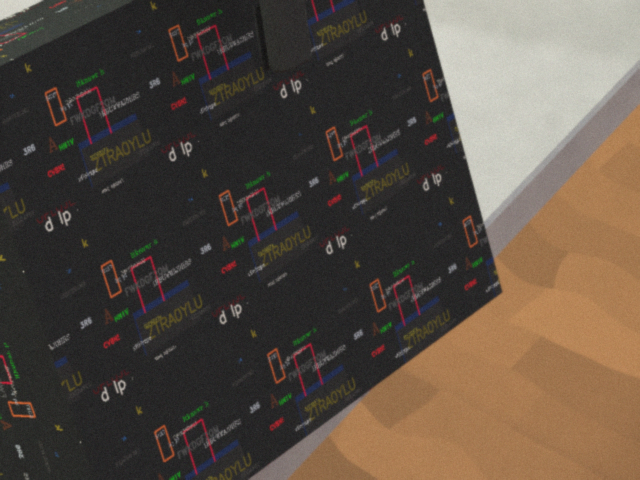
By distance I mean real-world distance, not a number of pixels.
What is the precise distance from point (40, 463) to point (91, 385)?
3.5cm

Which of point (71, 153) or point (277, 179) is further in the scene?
point (277, 179)

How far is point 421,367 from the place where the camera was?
178.7 cm

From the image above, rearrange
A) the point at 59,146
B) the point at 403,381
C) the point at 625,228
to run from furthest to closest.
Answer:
the point at 625,228 → the point at 403,381 → the point at 59,146

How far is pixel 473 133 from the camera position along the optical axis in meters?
1.032

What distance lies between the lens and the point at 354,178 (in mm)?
847

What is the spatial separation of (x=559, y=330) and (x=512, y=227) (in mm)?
804

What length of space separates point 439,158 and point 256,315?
11.4 cm

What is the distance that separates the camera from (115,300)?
2.492ft

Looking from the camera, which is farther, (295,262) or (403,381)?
(403,381)

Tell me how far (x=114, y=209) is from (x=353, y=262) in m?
0.118

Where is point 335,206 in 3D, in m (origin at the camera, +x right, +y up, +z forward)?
(0.005, 0.012, 0.839)

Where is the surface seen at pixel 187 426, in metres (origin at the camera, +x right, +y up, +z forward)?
(-0.044, -0.062, 0.783)

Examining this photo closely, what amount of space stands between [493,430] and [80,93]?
1.033 meters

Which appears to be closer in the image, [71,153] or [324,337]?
[71,153]

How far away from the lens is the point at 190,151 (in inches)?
30.93

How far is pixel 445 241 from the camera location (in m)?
0.886

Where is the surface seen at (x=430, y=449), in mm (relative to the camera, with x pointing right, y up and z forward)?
(81, -153, 1732)

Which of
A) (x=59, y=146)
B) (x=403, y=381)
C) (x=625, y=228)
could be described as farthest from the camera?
(x=625, y=228)

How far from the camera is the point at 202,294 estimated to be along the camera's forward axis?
0.789 meters

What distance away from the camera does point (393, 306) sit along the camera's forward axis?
86.3 centimetres

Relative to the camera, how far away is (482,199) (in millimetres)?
1003

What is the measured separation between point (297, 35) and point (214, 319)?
0.099 m
